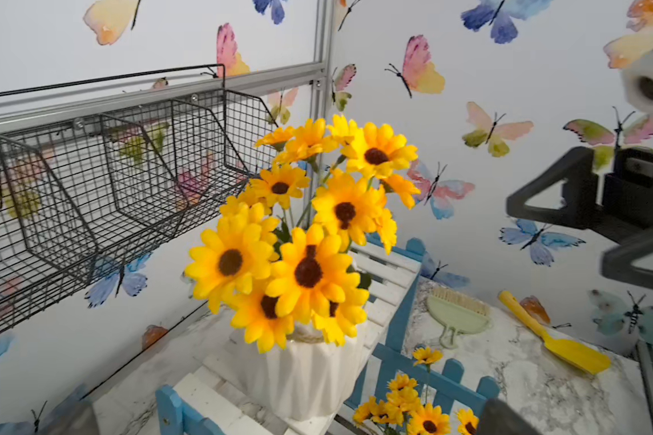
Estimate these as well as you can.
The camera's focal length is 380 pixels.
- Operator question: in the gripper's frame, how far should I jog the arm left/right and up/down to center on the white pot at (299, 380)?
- Right: 0.5in, down: 4.7in.
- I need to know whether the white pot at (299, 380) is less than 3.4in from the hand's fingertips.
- No.
